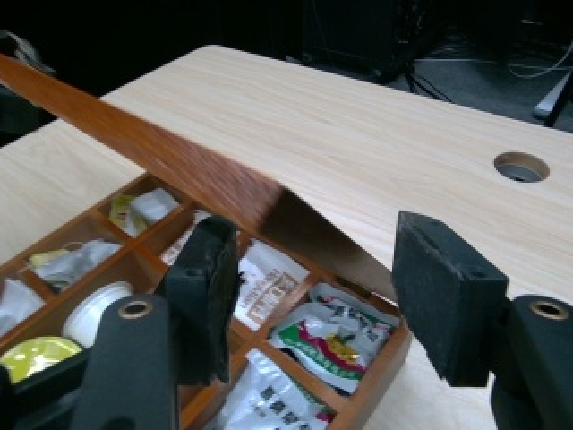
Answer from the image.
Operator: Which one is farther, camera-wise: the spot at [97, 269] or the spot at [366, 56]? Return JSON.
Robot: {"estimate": "spot at [366, 56]"}
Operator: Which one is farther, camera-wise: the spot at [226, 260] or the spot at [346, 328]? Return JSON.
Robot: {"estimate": "spot at [346, 328]"}
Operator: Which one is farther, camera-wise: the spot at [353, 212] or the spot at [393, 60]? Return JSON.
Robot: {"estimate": "spot at [393, 60]"}
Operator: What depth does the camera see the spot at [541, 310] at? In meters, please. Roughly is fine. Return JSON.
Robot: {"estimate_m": 0.06}
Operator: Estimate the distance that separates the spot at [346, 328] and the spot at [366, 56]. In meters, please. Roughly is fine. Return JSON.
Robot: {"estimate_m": 1.61}
